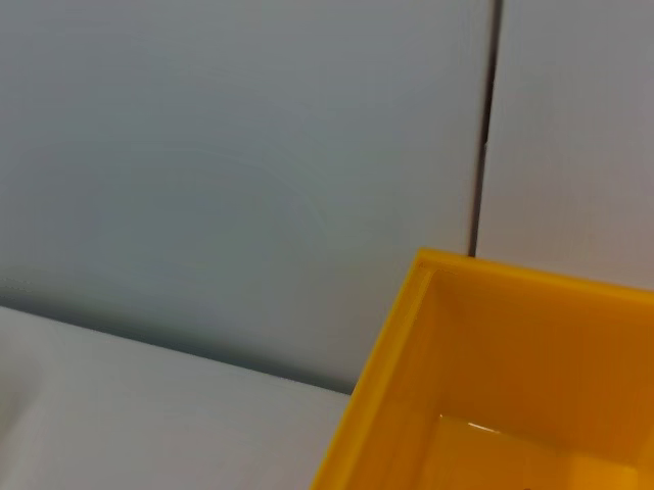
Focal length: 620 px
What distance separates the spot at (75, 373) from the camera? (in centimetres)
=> 42.3 cm
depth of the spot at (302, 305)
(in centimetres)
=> 37.0 cm
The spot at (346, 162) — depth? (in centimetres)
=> 29.0 cm
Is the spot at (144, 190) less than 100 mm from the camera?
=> no
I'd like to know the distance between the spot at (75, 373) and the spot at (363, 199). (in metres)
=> 0.250 m
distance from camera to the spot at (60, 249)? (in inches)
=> 16.8 in
